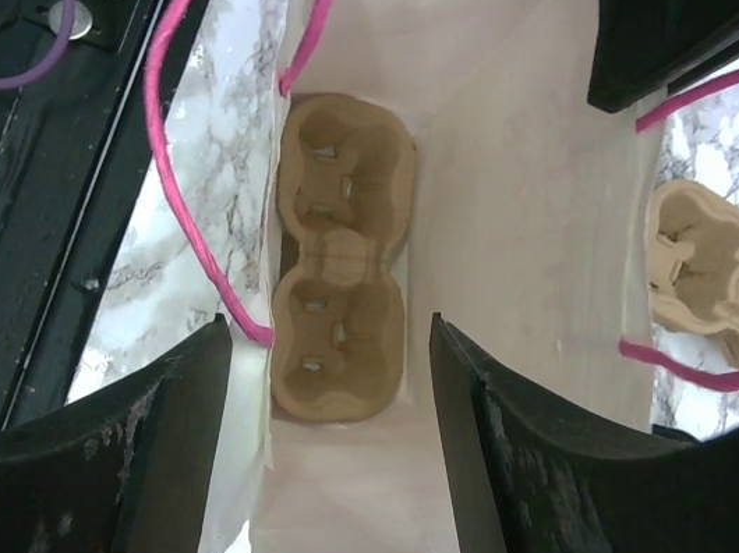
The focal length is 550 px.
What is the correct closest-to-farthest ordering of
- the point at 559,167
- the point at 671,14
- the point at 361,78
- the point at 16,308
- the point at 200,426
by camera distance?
1. the point at 200,426
2. the point at 671,14
3. the point at 559,167
4. the point at 361,78
5. the point at 16,308

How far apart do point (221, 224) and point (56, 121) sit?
0.452ft

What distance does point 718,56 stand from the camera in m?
0.166

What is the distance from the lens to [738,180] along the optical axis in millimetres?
502

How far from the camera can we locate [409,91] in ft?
1.150

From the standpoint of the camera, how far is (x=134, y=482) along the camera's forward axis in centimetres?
8.4

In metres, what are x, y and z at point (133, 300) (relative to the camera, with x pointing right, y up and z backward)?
(-0.170, -0.017, -0.387)

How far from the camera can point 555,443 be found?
0.230 feet

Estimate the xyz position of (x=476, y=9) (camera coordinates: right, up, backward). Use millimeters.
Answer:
(50, 125, -253)

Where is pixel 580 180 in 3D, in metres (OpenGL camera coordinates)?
(0.085, 0.039, -0.221)

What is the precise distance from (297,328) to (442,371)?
0.272m

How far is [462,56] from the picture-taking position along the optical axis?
29.7 cm

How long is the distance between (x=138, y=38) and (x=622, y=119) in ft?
1.149

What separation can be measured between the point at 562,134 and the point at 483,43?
80mm

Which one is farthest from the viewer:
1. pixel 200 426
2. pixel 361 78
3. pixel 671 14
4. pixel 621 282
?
pixel 361 78

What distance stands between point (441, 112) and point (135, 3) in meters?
0.244

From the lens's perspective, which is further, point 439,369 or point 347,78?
point 347,78

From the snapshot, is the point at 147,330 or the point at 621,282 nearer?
the point at 621,282

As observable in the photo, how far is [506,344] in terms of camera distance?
27.2cm

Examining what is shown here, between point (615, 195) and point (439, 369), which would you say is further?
point (615, 195)

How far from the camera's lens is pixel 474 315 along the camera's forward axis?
1.002ft

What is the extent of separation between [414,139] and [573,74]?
177 millimetres

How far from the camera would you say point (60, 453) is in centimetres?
6.5
